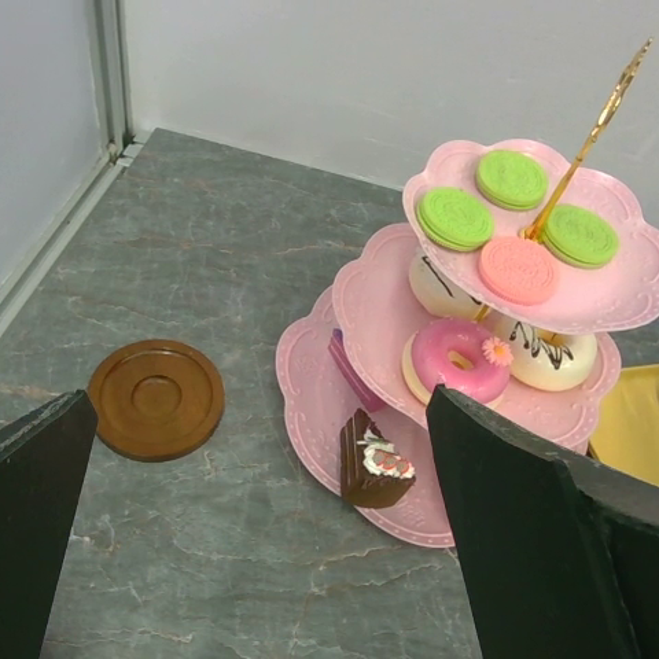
**Would you be wrong to say the pink donut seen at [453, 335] is in neither the centre nor the left of the picture?
A. yes B. no**
B

**A vertical line starts at the photo's centre and slides sideways. To cross the pink donut before reaching a side edge, which way should it slide, right or left?
A. left B. right**
B

